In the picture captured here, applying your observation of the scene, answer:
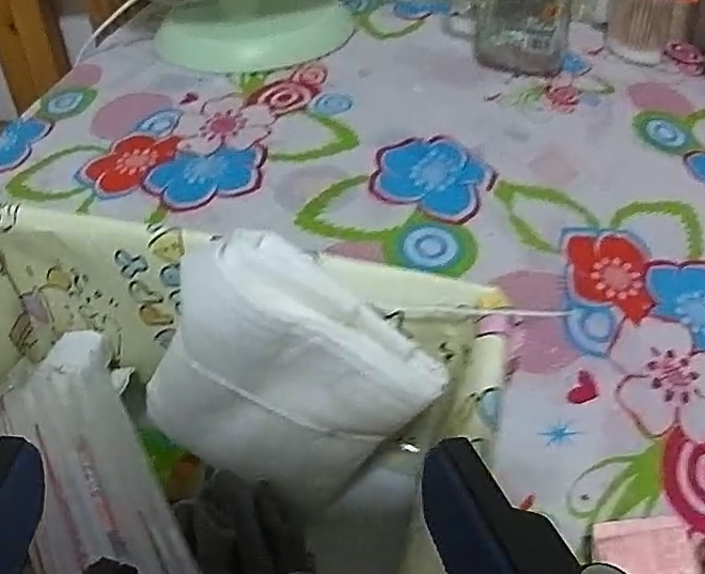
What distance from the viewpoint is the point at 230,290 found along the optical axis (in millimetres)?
170

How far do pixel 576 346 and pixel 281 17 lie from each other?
1.215ft

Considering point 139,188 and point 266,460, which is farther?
point 139,188

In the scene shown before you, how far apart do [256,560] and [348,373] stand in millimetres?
61

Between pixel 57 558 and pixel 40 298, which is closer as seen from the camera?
pixel 57 558

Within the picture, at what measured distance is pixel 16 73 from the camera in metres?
0.72

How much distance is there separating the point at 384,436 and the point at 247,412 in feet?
0.14

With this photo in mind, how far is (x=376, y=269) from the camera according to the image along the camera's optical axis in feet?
0.62

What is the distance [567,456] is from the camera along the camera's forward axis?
0.26 metres

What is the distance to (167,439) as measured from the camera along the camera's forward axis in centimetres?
21.9

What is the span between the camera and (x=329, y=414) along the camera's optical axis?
7.20 inches

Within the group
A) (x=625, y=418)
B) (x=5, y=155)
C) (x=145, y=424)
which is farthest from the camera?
(x=5, y=155)

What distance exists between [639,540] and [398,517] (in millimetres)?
94

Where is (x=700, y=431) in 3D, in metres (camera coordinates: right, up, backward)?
(0.158, -0.063, -0.261)

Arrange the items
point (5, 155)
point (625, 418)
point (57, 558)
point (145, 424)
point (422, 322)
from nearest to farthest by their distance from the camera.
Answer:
point (57, 558)
point (422, 322)
point (145, 424)
point (625, 418)
point (5, 155)

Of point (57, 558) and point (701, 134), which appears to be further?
point (701, 134)

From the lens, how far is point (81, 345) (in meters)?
0.23

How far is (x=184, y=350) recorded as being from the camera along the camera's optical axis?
185 millimetres

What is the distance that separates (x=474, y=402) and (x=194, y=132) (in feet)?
1.08

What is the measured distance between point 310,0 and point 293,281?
1.474 ft

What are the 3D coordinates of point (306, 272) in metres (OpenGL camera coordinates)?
(-0.012, 0.004, -0.175)

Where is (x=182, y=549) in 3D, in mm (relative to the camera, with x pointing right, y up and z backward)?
(-42, -69, -158)

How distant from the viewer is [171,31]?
0.51 metres
